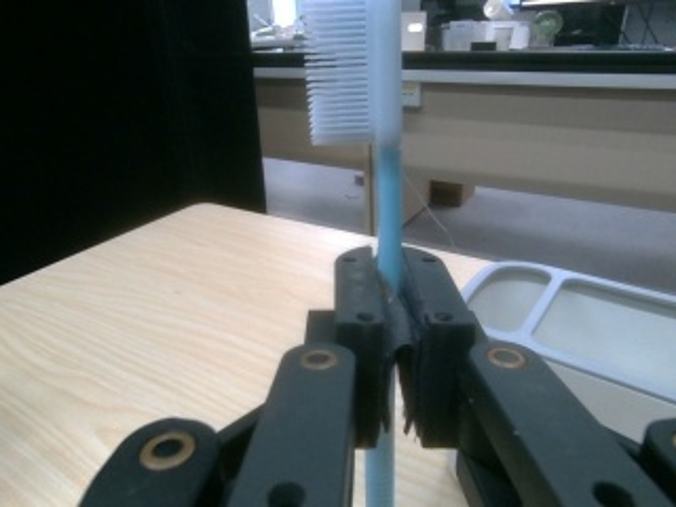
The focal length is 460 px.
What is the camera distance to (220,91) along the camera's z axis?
4.581 ft

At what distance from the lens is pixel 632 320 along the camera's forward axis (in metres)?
0.227

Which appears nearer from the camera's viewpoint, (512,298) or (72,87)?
(512,298)

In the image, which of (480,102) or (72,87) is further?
(480,102)

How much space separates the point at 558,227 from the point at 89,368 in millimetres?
2020

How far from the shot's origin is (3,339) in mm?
406

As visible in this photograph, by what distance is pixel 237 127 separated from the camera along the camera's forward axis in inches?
55.98

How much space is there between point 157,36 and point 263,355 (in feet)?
4.199

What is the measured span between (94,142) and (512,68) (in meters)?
1.105

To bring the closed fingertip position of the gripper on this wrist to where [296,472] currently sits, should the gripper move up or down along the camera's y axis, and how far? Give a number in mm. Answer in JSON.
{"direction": "down", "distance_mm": 17}

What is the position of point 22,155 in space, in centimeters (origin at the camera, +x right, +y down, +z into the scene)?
(-77.5, -24.1, 112.5)

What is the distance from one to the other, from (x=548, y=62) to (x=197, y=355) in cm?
97.2

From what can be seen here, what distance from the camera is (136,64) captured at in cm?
134.3

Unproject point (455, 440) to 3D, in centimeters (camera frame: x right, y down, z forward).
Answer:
(2.0, 3.3, 8.0)

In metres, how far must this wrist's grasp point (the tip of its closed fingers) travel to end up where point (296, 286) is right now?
0.353

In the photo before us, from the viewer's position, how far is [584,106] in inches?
51.72

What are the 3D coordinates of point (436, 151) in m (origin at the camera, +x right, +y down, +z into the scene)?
(0.346, -0.361, 1.612)

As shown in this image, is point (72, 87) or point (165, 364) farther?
point (72, 87)

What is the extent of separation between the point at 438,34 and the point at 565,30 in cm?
59.3

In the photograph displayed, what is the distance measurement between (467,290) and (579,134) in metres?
1.351

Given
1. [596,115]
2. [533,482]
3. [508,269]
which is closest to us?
[533,482]

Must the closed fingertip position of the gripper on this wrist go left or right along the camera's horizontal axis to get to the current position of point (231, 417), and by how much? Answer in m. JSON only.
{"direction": "left", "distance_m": 0.082}

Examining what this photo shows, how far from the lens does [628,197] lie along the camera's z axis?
1356mm

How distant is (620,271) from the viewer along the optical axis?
1648mm

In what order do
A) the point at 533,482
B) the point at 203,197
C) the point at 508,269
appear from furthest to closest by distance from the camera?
the point at 203,197 → the point at 508,269 → the point at 533,482

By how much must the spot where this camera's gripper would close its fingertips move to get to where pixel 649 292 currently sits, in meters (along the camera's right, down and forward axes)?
(0.142, 0.013, 0.109)

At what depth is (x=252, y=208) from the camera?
1535mm
